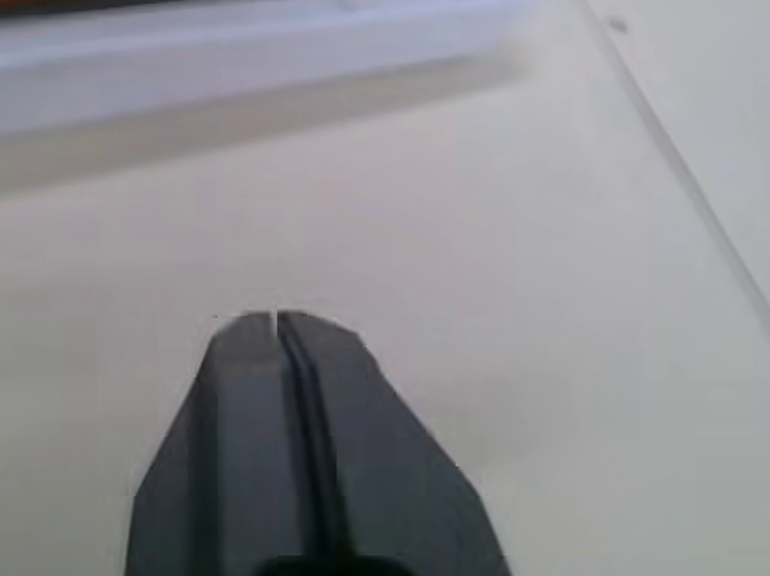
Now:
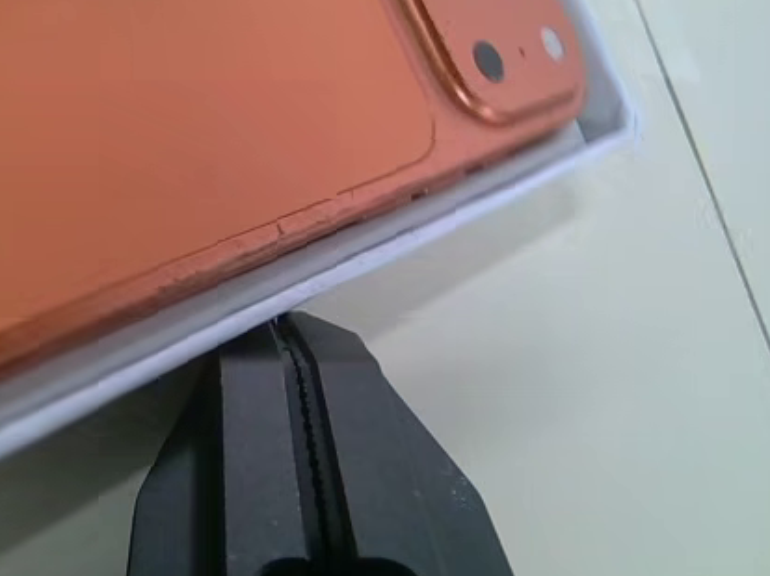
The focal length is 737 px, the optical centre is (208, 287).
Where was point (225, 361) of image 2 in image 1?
on the gripper
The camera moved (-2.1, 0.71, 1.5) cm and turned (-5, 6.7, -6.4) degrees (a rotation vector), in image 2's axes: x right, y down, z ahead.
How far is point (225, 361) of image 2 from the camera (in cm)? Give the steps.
Match in image 1: it moves with the camera, so can't triangulate
Estimated depth ~ 7.6 cm
